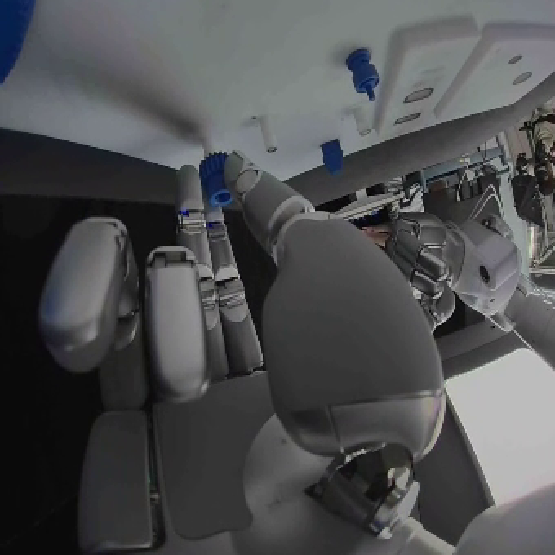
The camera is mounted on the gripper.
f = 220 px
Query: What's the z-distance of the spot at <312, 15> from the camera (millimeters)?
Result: The spot at <312, 15> sits about 59 mm away.
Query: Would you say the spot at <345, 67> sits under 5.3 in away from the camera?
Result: Yes
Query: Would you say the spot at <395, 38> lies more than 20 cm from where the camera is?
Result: No
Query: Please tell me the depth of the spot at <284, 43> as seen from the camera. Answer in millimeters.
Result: Approximately 70 mm.
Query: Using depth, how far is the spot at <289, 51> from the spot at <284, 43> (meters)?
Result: It's about 0.006 m.
